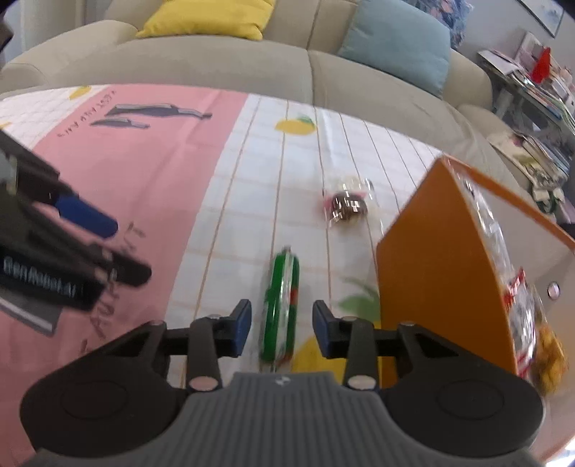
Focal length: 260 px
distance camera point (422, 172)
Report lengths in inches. 15.3
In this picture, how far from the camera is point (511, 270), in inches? 7.5
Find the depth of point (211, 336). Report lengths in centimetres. 8.1
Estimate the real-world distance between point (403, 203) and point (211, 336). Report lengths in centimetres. 30.4
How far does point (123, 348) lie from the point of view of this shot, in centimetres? 7.0
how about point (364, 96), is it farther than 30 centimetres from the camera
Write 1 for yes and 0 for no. 1
